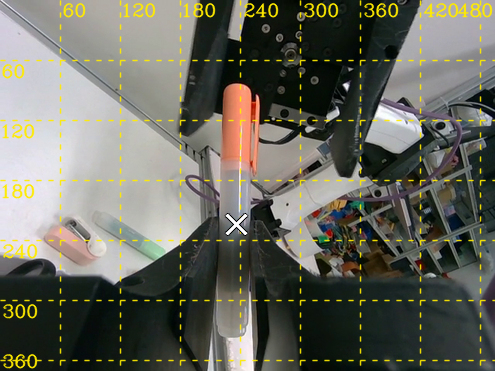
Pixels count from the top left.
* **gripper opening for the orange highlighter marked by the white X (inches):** 0.5
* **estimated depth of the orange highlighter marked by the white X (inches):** 5.2
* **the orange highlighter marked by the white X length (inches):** 4.5
